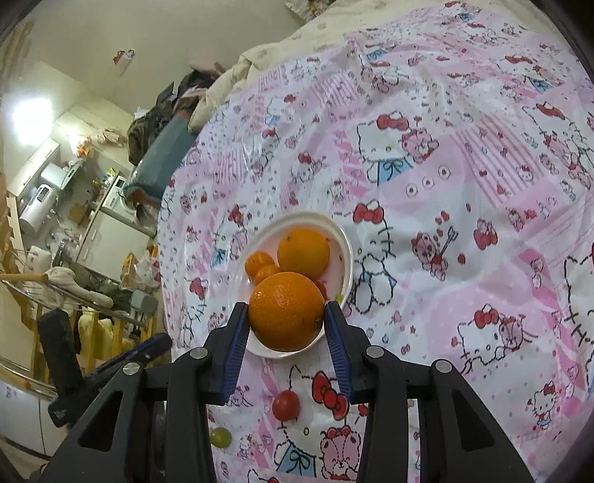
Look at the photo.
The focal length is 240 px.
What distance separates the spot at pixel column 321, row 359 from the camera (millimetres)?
230
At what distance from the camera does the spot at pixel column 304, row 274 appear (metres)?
0.271
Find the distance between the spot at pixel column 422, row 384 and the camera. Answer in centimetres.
6.1
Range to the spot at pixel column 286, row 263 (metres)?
0.276
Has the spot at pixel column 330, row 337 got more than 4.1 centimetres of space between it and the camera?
yes
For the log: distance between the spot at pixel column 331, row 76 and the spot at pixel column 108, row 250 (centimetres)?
259.2
